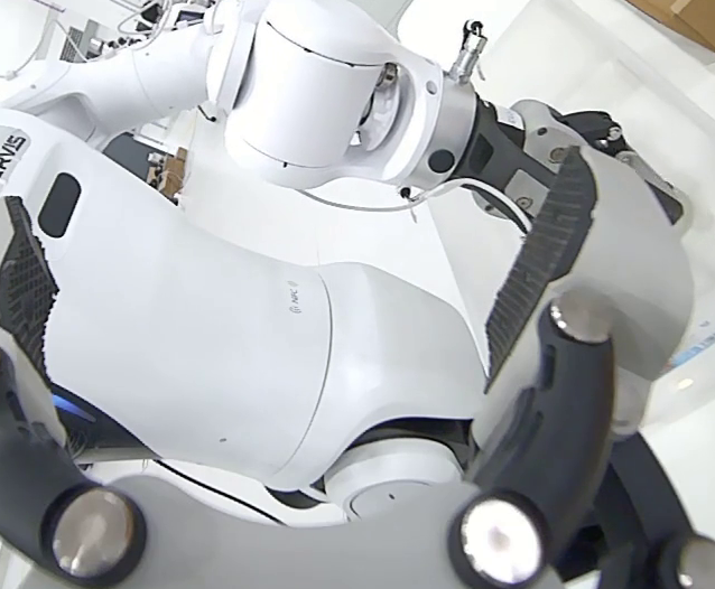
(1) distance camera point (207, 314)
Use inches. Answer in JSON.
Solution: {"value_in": 17.8}
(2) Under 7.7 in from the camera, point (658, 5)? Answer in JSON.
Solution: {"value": false}
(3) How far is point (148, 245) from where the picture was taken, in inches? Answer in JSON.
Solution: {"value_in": 17.2}
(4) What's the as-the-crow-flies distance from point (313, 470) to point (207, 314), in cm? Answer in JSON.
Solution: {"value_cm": 17.5}
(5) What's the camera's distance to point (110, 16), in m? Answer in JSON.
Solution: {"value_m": 5.700}
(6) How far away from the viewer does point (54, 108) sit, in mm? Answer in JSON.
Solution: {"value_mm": 466}
